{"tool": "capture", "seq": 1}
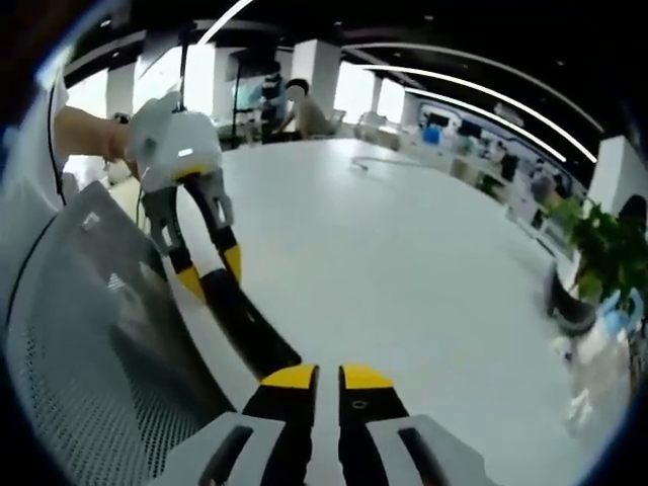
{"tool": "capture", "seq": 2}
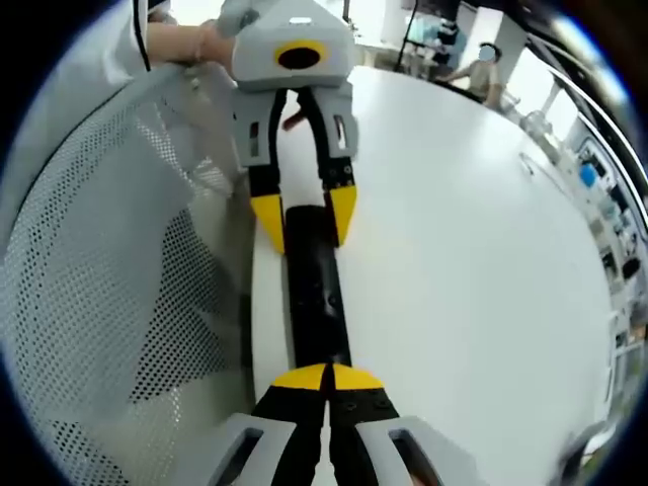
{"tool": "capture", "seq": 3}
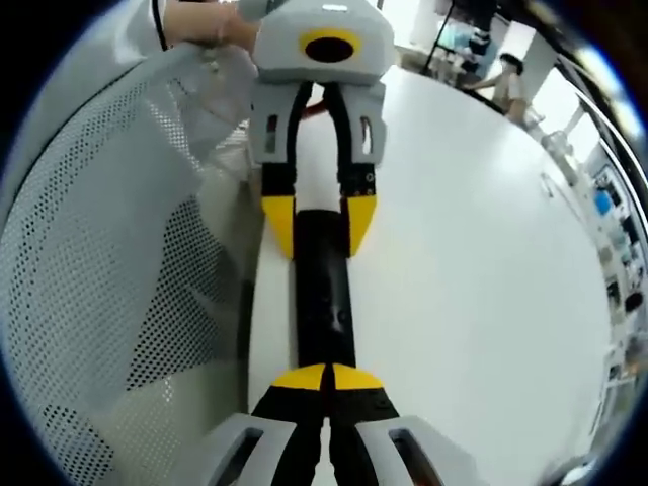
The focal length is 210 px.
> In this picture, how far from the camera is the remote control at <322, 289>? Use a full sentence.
From the lens, the remote control at <322, 289> is about 138 mm away.
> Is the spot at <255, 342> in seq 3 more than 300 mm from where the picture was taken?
No
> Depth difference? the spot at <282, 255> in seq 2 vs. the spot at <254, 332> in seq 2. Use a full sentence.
Seen from the camera, the spot at <282, 255> in seq 2 lies further off than the spot at <254, 332> in seq 2 by about 28 mm.
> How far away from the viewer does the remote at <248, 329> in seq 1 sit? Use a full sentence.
From the lens, the remote at <248, 329> in seq 1 is about 188 mm away.
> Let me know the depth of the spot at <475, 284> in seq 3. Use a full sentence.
From the look of it, the spot at <475, 284> in seq 3 is 167 mm from the camera.
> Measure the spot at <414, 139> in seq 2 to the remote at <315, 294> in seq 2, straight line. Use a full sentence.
The remote at <315, 294> in seq 2 lies at a distance from the spot at <414, 139> in seq 2 of about 283 mm.
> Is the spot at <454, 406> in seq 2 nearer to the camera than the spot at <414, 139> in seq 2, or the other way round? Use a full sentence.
Looking at the spot at <414, 139> in seq 2 and the spot at <454, 406> in seq 2, what sits nearer the lens is the spot at <454, 406> in seq 2.
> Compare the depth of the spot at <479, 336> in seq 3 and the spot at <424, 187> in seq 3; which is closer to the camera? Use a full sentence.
For the spot at <479, 336> in seq 3 versus the spot at <424, 187> in seq 3, closer to the camera is the spot at <479, 336> in seq 3.
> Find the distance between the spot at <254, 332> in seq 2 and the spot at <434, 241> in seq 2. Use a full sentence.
Measured point to point, the spot at <254, 332> in seq 2 and the spot at <434, 241> in seq 2 are 177 mm apart.
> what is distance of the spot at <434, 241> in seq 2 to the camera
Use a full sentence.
The picture puts the spot at <434, 241> in seq 2 at a depth of 188 mm.
